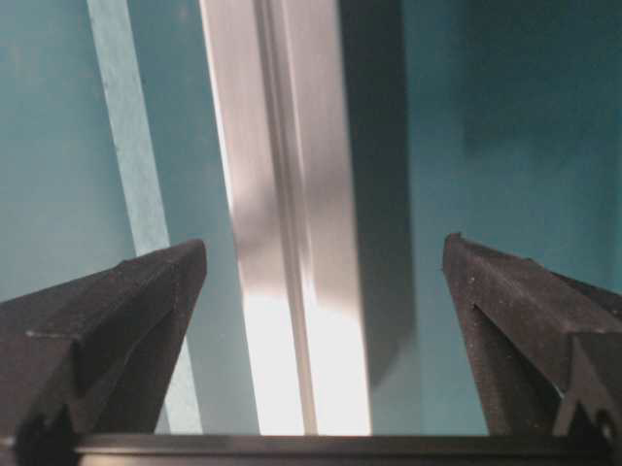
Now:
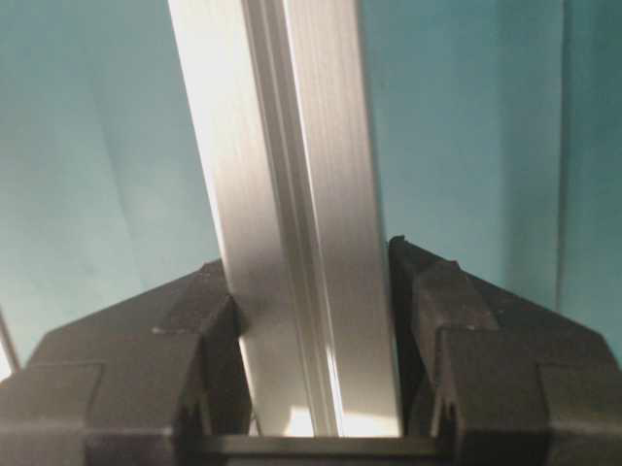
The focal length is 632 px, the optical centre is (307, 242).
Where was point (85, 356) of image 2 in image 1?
out of view
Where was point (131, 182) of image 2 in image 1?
out of view
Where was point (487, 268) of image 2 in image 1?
out of view
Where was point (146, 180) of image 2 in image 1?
out of view
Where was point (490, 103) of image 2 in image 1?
[570, 214]
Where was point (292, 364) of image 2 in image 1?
out of view
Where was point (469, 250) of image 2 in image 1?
out of view
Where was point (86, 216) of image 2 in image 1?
out of view
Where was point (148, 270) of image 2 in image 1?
out of view
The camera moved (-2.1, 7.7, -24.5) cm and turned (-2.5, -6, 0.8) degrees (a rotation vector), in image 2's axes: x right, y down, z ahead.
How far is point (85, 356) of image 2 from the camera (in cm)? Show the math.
Same point in image 1: out of view, so can't triangulate
Depth by eye: about 8.8 cm
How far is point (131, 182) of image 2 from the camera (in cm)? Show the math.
Same point in image 1: out of view, so can't triangulate
Depth by eye: about 47.6 cm
